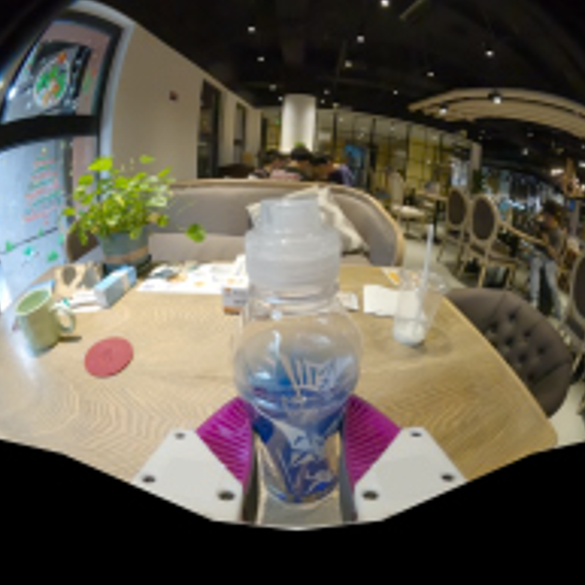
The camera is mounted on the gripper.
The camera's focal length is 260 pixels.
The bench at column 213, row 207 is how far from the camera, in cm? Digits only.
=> 158.3
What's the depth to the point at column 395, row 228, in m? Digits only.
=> 1.163
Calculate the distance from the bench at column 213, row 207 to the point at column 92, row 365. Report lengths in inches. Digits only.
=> 57.2
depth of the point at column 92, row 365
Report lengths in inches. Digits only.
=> 11.8
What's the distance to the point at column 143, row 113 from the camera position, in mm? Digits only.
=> 1648
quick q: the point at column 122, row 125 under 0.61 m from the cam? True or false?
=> false
